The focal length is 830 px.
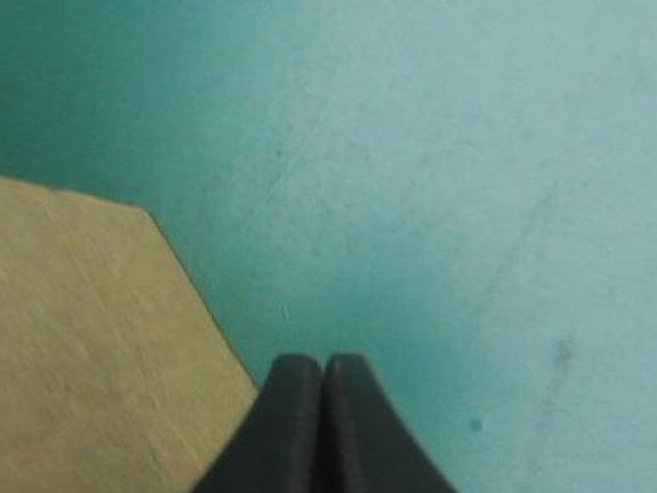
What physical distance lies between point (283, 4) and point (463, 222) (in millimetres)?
101

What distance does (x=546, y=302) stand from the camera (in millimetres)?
288

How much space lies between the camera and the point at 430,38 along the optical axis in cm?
29.4

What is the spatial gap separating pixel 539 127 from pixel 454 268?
57 mm

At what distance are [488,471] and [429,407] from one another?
0.092 feet

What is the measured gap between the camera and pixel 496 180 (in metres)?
0.29

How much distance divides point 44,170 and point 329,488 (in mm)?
230

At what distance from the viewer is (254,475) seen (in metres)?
0.09

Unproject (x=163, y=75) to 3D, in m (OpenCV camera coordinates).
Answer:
(-0.060, -0.062, 0.299)

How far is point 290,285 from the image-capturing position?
0.29 meters

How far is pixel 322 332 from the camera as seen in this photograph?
29.2cm

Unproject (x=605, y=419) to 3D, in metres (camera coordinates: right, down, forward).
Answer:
(0.091, 0.057, 0.285)

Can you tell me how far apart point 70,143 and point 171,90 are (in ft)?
0.14

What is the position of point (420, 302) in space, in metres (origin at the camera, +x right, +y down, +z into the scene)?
(0.032, 0.019, 0.290)

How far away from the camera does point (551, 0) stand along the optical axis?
29.2cm

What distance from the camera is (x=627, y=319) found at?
28.6 cm

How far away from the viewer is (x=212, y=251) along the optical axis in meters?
0.30

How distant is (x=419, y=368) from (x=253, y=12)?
0.14 meters
